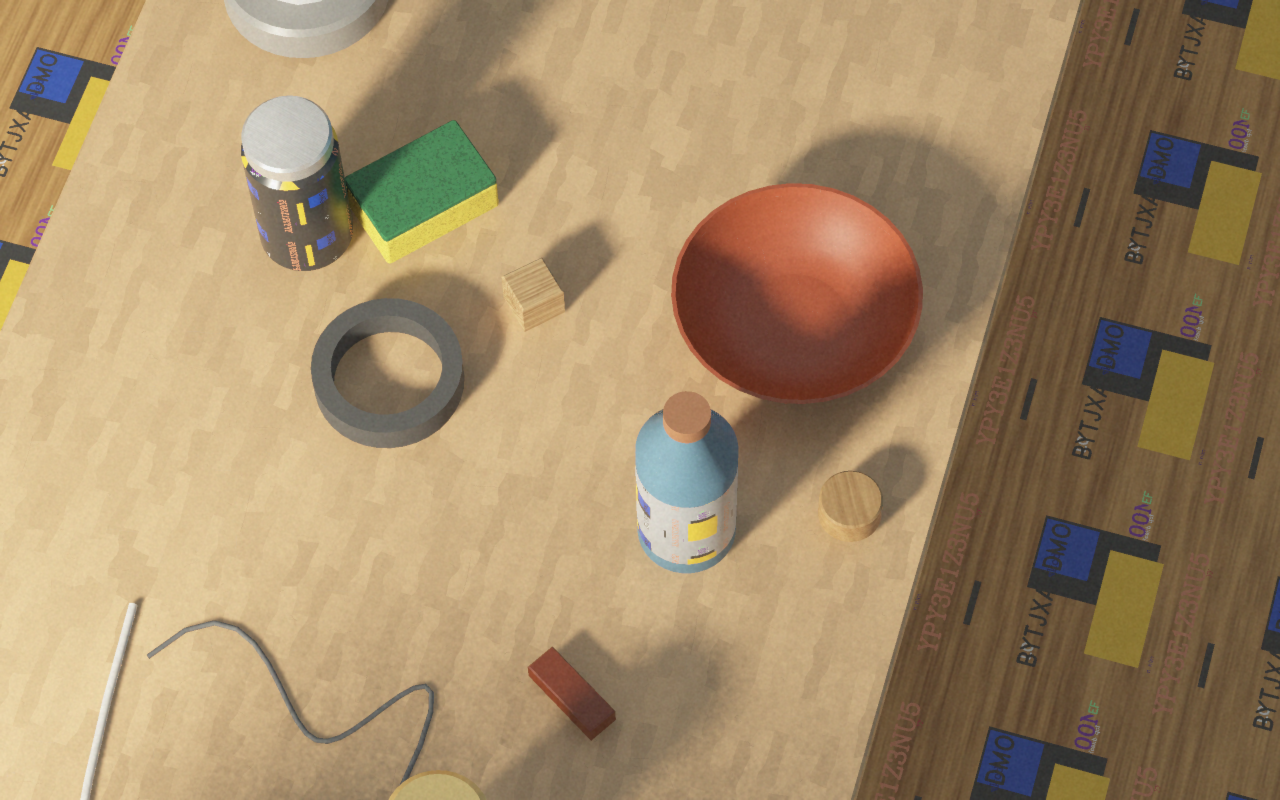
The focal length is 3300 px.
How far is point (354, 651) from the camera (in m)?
2.173
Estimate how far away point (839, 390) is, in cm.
222.6
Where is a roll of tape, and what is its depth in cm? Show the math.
Pixel: (366, 326)
Edge pixels: (313, 382), (462, 363)
Apparent size = √((462 - 313)² + (382 - 363)²) = 150 px
Physical size ≈ 10.2 cm
Distance from the camera = focal length · physical size / apparent size = 3300 · 10.2 / 150 = 224.4 cm
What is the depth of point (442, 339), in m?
2.251
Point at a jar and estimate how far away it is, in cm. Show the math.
Pixel: (296, 183)
Edge pixels: (249, 192), (343, 173)
Apparent size = √((343 - 249)² + (192 - 173)²) = 96 px
Physical size ≈ 6.4 cm
Distance from the camera = focal length · physical size / apparent size = 3300 · 6.4 / 96 = 220.0 cm
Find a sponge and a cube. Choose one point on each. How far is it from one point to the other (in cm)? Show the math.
Sponge: pixel (422, 191), depth ≈ 228.9 cm
Cube: pixel (533, 294), depth ≈ 225.8 cm
Offset across the image ≈ 10.7 cm
Depth offset = 228.9 - 225.8 = 3.1 cm
Total distance = √(offset across the image² + depth offset²) = √(10.7² + 3.1²) = 11.1 cm
